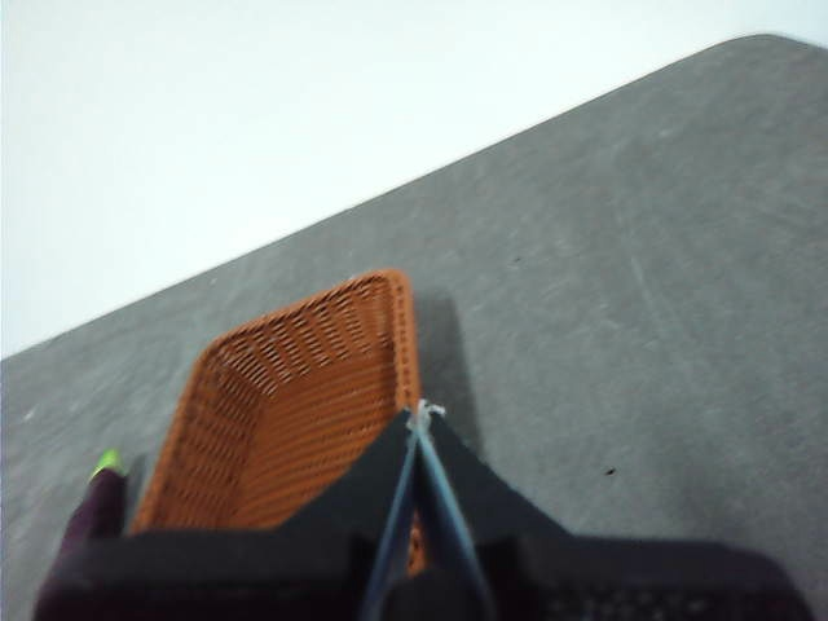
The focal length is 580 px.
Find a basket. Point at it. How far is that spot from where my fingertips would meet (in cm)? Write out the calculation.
Where the fingertips would meet: at (423, 421), depth ≈ 13.4 cm
Basket: at (291, 414), depth ≈ 45.8 cm
Ahead = object depth - fingertip depth = 45.8 - 13.4 = 32.4 cm
Right of the fingertips ≈ -10.4 cm
Down from the fingertips ≈ 5.7 cm
Straight-line distance = sqrt(ahead^2 + right^2 + down^2) = sqrt(32.4^2 + (-10.4)^2 + 5.7^2) = 34.5 cm
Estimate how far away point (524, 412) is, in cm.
38.3
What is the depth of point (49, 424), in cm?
62.6
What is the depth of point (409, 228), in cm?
65.4
